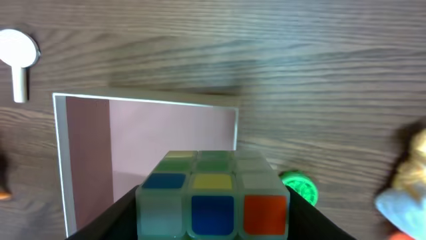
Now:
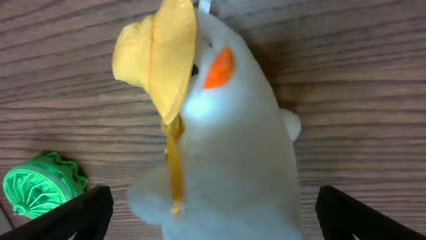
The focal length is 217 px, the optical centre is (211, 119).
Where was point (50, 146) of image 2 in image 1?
[295, 166]
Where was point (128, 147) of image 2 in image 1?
[348, 175]
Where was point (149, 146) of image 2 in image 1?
[361, 177]
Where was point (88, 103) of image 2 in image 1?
[336, 147]
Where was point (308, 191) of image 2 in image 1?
out of view
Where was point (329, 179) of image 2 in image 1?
out of view
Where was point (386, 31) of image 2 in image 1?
out of view
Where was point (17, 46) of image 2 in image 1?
[311, 112]
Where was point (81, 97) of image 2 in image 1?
[333, 144]
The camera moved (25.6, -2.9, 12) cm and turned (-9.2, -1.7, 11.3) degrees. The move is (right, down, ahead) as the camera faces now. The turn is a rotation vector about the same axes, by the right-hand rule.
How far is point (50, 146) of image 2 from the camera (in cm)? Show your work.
In image 1: (295, 166)
Lens distortion: small
With the camera's turn undone = (295, 166) rotated by (9.2, 1.7, -11.3) degrees = (305, 113)
Disparity in x = 305 − 50 = 255 px
Pixels from centre = 305 − 211 = 94 px
Depth = (focal length × move right − pixels from centre × move ahead) / disparity = (217 × 25.6 − 94 × 12) / 255 = (5555.2 − 1128) / 255 = 4427.2 / 255 = 17.4 cm
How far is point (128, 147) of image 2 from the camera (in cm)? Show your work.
In image 1: (348, 175)
Lens distortion: small
With the camera's turn undone = (348, 175) rotated by (9.2, 1.7, -11.3) degrees = (360, 112)
Disparity in x = 360 − 128 = 232 px
Pixels from centre = 360 − 211 = 149 px
Depth = (focal length × move right − pixels from centre × move ahead) / disparity = (217 × 25.6 − 149 × 12) / 232 = (5555.2 − 1788) / 232 = 3767.2 / 232 = 16.2 cm
